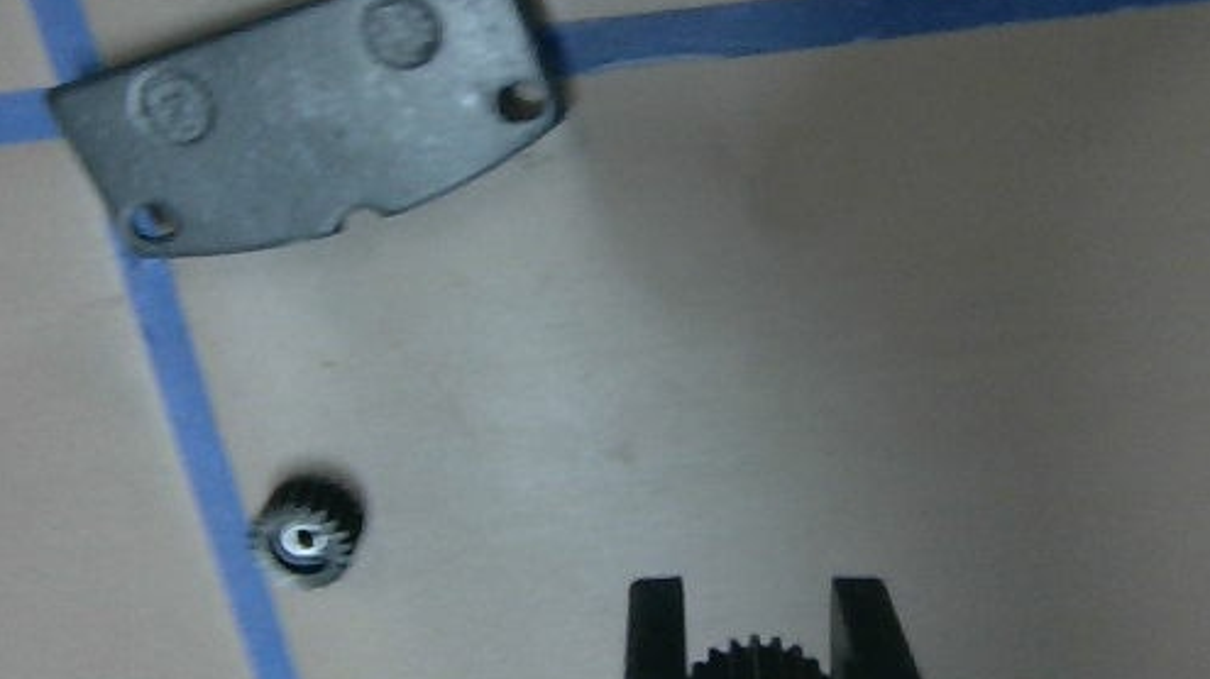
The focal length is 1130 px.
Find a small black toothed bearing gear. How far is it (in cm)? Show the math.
Position in the image: (306, 531)
Opposite edges: (284, 577), (334, 479)
Size in the image = √((334 - 284)² + (577 - 479)²) = 110 px
Real size ≈ 2.2 cm
Depth = focal length × real size / size in the image = 1130 × 2.2 / 110 = 22.6 cm
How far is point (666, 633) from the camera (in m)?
0.140
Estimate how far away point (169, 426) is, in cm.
23.7
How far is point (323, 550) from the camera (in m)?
0.236
